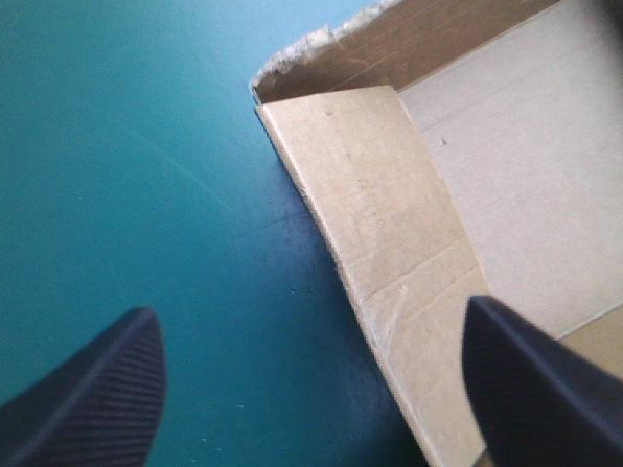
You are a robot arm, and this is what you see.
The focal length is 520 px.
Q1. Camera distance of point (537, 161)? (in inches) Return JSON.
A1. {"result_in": 12.0}

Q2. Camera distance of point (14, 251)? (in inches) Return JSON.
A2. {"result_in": 13.1}

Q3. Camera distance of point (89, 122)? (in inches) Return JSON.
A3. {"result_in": 12.9}

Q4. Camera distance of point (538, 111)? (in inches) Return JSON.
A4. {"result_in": 12.1}

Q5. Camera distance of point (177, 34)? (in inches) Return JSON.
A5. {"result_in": 12.7}

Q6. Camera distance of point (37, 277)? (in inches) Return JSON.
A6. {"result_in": 13.0}

